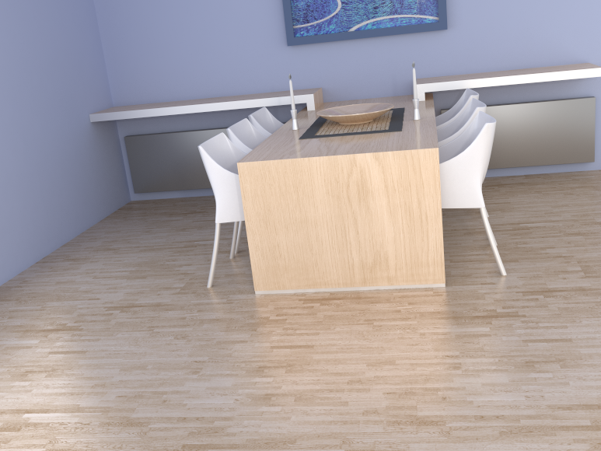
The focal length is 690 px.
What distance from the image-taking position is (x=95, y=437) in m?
2.51

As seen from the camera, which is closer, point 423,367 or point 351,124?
point 423,367

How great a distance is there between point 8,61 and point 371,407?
3.44 metres

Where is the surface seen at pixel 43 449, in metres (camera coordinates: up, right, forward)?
(-0.80, -0.92, 2.47)

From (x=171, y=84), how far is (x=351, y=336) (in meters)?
3.50

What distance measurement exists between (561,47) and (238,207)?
3045 millimetres

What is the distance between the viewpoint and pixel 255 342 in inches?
123

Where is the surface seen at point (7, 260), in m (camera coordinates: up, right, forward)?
(-0.22, -1.86, 4.39)

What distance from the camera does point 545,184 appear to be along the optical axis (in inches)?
205

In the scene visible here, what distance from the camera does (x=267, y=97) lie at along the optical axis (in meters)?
5.31

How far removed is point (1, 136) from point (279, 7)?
7.75ft

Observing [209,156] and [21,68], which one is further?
[21,68]

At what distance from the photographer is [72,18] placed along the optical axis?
5.39m

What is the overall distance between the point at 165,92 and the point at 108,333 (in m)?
2.98

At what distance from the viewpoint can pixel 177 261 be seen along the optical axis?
4.38 metres

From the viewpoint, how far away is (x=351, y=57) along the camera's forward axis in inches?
218

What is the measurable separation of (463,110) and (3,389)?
3.18m

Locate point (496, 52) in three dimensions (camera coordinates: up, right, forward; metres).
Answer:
(1.34, 1.51, 5.33)

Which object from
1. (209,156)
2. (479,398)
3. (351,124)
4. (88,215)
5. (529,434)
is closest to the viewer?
(529,434)

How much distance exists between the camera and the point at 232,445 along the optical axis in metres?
2.36

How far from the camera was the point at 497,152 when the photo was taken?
17.9 ft

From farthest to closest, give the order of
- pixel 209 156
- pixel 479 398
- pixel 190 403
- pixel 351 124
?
pixel 351 124, pixel 209 156, pixel 190 403, pixel 479 398
